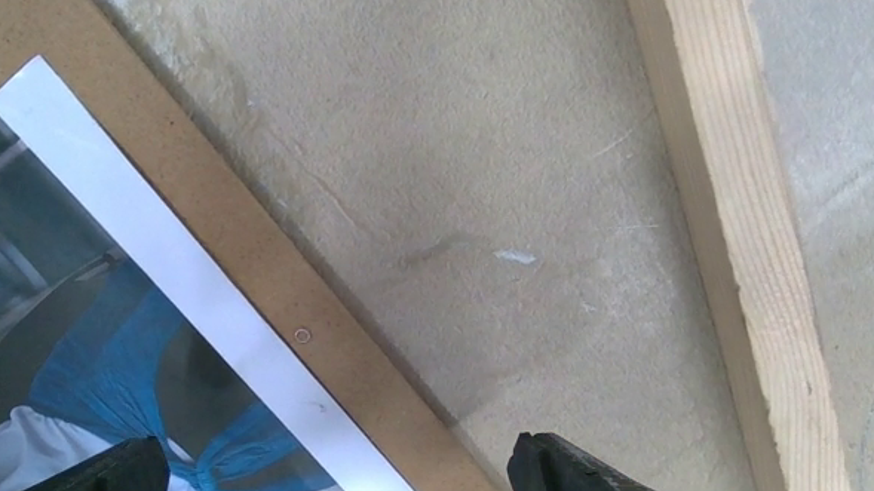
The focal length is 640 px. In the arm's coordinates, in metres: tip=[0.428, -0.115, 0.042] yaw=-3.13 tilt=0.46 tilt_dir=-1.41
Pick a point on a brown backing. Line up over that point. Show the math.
Brown backing: at (27, 17)
Where the gripper would land: (352, 406)
Error right in the picture ≈ -0.068 m
Error up in the picture ≈ 0.093 m
Picture right, in the arm's axes = (cos(yaw), sin(yaw)) = (cos(-3.13), sin(-3.13)) = (-1.000, -0.012)
Picture up, in the arm's axes = (-sin(yaw), cos(yaw)) = (0.012, -1.000)
Move = error right × picture right + error up × picture up = -0.068 × (-1.000, -0.012) + 0.093 × (0.012, -1.000) = (0.069, -0.092) m
New position = tip + move = (0.428, -0.115) + (0.069, -0.092) = (0.497, -0.207) m
Length of the move = √(0.069² + (-0.092)²) = 0.115 m
Already lined up (within 0.02 m)? 0.115 ≥ 0.02, so no
